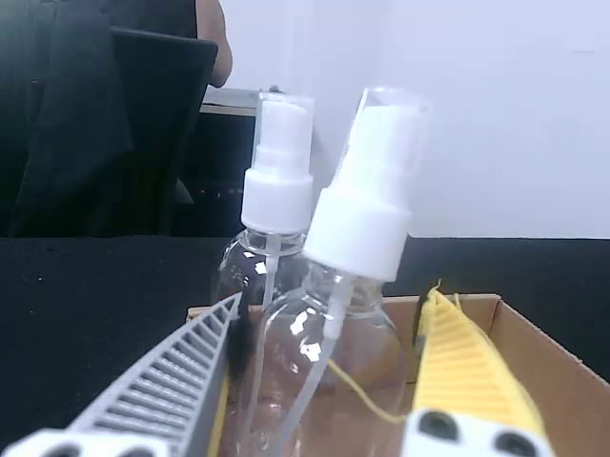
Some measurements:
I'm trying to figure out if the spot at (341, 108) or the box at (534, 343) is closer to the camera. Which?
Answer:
the box at (534, 343)
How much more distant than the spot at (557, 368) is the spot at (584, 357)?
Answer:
roughly 10.8 centimeters
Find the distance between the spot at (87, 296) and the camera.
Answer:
roughly 28.8 centimeters
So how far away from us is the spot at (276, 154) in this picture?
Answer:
roughly 12.8 centimeters
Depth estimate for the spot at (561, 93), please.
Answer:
roughly 81.4 centimeters
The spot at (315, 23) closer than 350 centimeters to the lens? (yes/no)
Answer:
yes
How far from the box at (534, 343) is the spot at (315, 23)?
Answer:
roughly 162.4 centimeters
